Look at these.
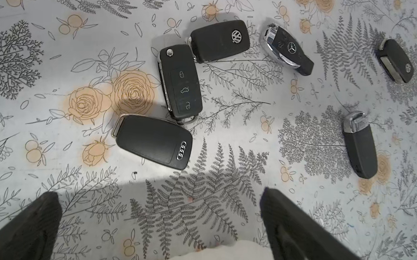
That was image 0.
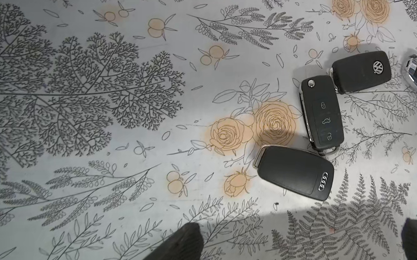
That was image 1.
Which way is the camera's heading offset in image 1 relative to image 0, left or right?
Left

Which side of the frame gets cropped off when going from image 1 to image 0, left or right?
Left

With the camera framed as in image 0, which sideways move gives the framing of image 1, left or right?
Left

